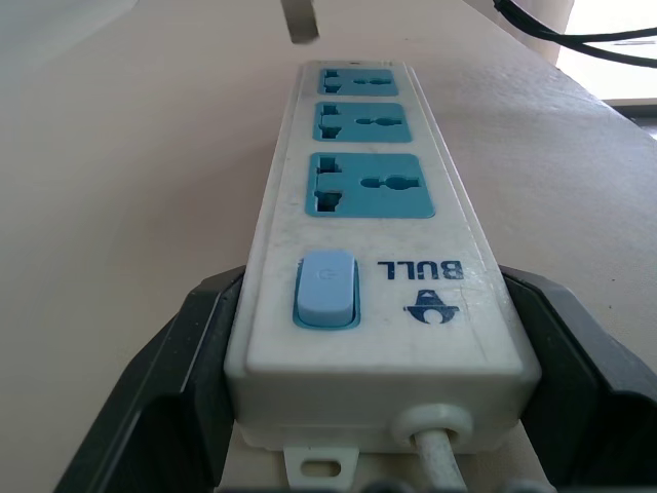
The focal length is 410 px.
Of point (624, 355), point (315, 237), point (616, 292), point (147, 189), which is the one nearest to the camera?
point (624, 355)

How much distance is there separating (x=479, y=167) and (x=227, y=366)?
153mm

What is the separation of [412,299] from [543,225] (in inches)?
3.91

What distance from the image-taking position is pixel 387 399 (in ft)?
0.235

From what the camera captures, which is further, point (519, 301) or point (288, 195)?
point (288, 195)

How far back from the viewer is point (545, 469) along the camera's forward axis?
0.228ft

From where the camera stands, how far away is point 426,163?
121 mm

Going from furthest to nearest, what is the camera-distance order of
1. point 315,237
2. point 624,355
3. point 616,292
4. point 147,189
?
point 147,189 > point 616,292 > point 315,237 > point 624,355

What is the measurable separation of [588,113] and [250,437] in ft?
0.789

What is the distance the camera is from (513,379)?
0.222 feet

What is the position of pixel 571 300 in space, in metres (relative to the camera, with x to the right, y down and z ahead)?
(0.044, 0.010, 0.074)

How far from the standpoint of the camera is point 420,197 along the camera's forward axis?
4.19 inches

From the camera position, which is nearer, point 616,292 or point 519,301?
point 519,301

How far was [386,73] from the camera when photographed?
181 mm

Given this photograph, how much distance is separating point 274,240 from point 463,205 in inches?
1.95

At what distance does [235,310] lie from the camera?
0.261 feet

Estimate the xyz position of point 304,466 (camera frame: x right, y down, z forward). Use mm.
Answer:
(-5, 47, 86)

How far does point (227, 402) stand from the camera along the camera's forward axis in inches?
2.84

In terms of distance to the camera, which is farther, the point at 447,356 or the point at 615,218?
the point at 615,218

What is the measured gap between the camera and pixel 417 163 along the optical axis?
0.395 ft

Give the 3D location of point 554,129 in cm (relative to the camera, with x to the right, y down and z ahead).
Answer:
(11.7, -6.2, 20.8)

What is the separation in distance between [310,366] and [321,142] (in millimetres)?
82

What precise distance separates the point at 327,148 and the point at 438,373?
0.080 meters
